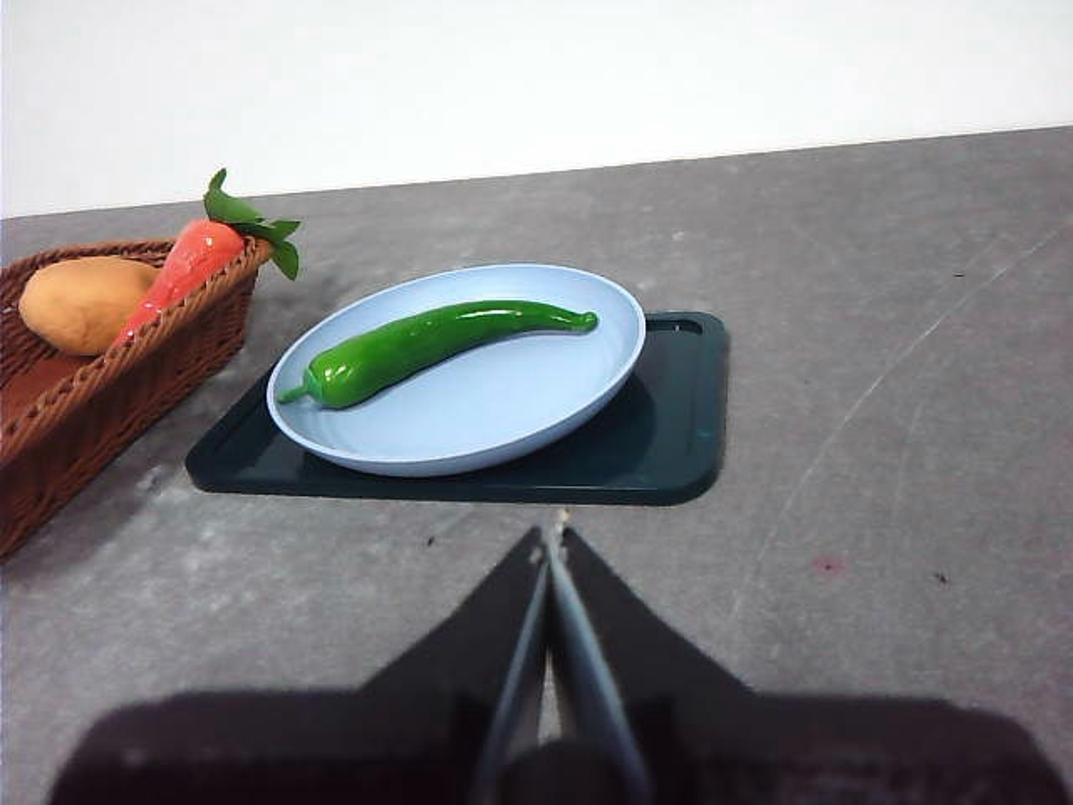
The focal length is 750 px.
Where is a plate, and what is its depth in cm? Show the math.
Location: (497, 401)
Opposite edges: (272, 418), (644, 325)
Size in the image = √((644 − 272)² + (418 − 325)²) = 383 px
Real size ≈ 19.0 cm
Distance = focal length × real size / size in the image = 750 × 19.0 / 383 = 37.2 cm
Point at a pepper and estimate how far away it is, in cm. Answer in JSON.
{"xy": [371, 361], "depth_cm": 40.4}
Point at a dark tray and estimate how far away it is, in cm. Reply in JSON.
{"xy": [649, 448], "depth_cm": 34.4}
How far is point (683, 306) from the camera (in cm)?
46.0
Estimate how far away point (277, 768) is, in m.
0.052
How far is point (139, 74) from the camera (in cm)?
73.3
